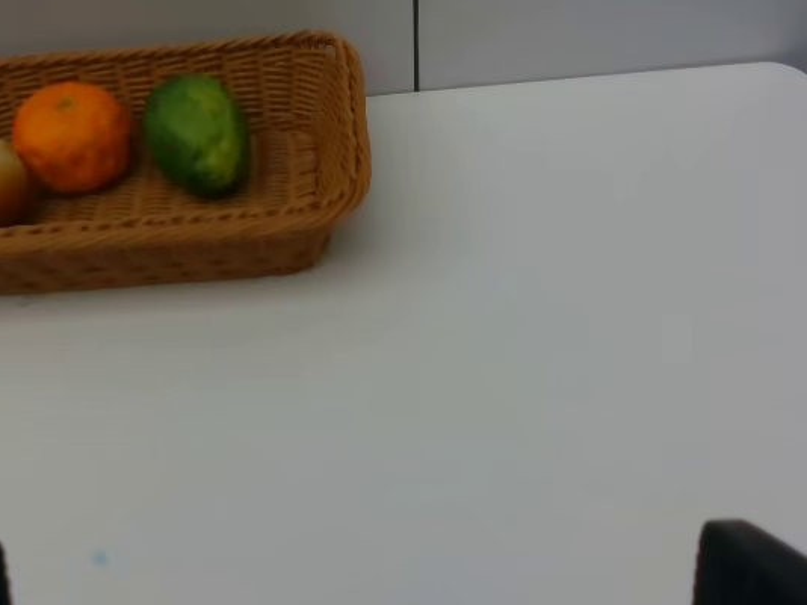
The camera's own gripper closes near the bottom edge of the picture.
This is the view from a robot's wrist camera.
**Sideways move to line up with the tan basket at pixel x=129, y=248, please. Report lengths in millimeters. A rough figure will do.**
106 to the left

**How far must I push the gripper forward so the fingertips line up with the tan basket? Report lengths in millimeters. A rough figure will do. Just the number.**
375

